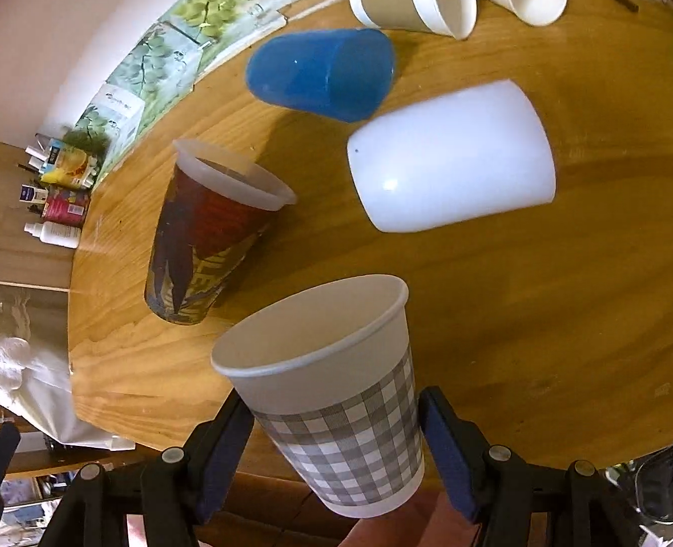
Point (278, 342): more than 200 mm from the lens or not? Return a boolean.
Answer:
false
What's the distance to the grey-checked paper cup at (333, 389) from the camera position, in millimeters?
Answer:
78
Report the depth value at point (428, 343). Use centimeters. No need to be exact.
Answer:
16
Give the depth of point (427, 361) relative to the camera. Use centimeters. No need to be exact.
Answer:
16
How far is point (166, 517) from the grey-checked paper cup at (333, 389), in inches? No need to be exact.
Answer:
2
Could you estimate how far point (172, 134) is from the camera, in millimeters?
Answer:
334
